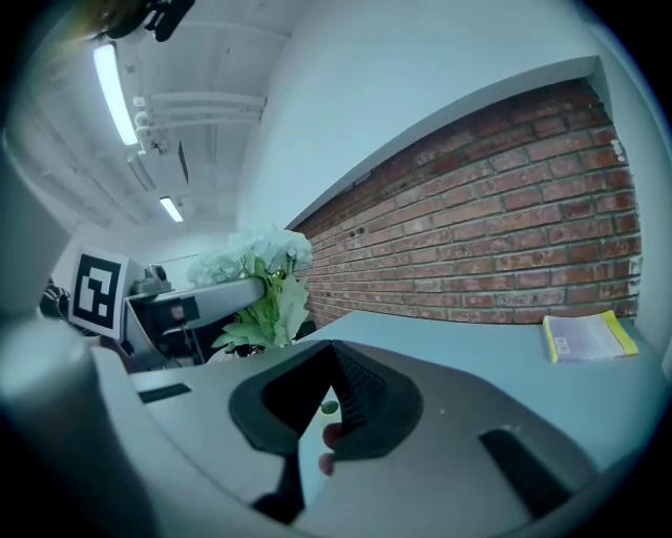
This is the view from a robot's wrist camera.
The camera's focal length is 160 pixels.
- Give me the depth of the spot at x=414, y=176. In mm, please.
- 517 mm
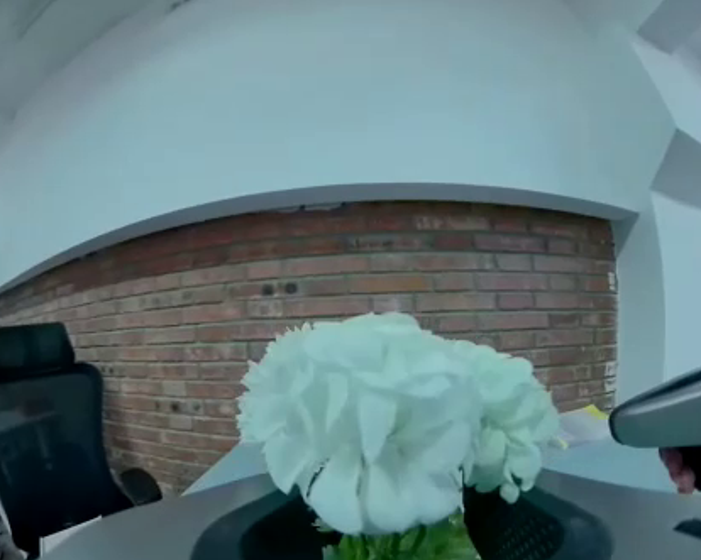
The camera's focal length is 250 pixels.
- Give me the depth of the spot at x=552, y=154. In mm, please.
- 568 mm
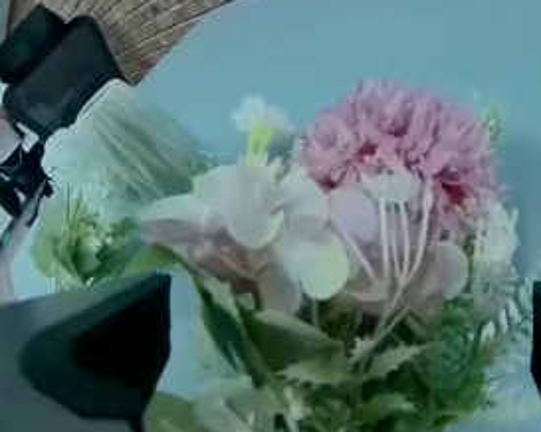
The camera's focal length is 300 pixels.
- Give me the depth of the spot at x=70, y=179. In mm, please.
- 219 mm
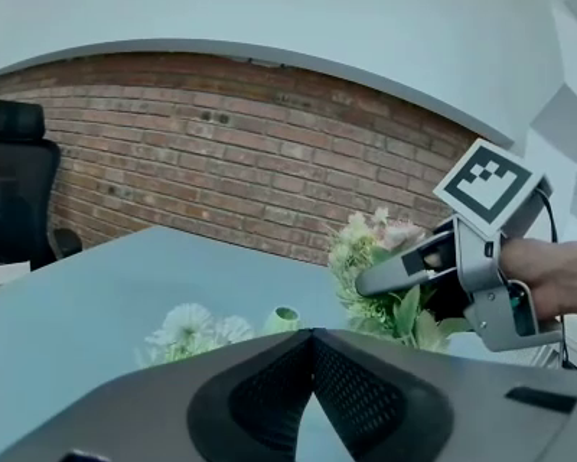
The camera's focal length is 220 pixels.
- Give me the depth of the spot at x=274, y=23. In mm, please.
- 522 mm
